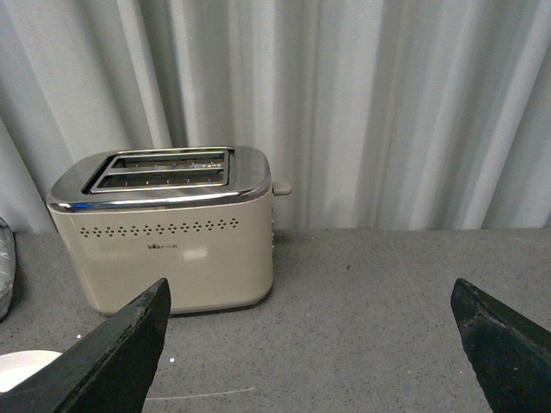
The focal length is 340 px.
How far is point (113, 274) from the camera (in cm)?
39.7
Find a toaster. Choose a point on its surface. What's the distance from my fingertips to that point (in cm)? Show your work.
Where the fingertips would meet: pixel (303, 287), depth: about 10.0 cm
Toaster: pixel (182, 214), depth: about 36.2 cm
Forward = object depth - fingertip depth = 36.2 - 10.0 = 26.2 cm
Right of the fingertips: about -10.6 cm
Down from the fingertips: about -1.8 cm
Distance = sqrt(forward^2 + right^2 + down^2) = sqrt(26.2^2 + (-10.6)^2 + (-1.8)^2) = 28.3 cm
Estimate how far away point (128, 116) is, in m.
0.55
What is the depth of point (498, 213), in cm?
65.4
